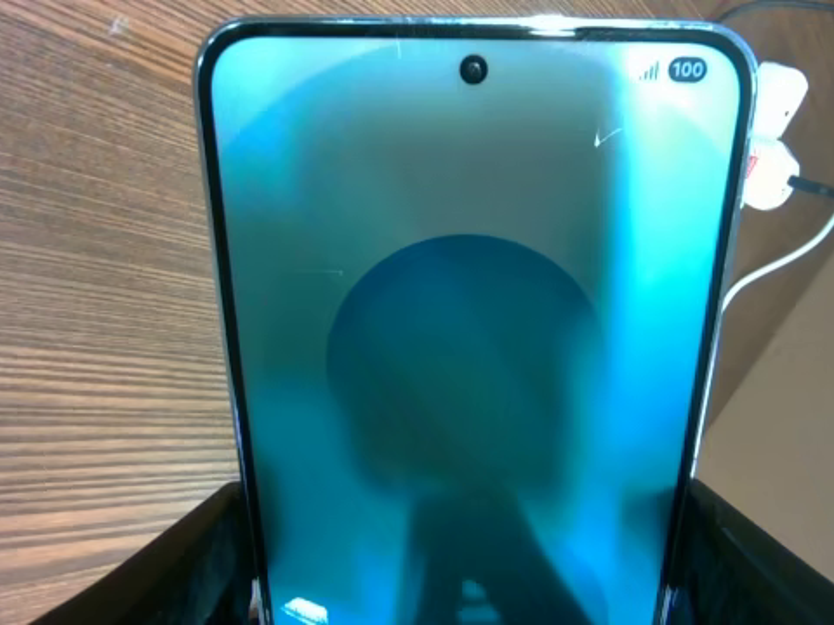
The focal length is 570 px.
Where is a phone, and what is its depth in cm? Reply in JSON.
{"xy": [475, 171], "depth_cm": 7.5}
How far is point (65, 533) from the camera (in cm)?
28.7
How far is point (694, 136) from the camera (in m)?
0.073
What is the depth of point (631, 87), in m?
0.071
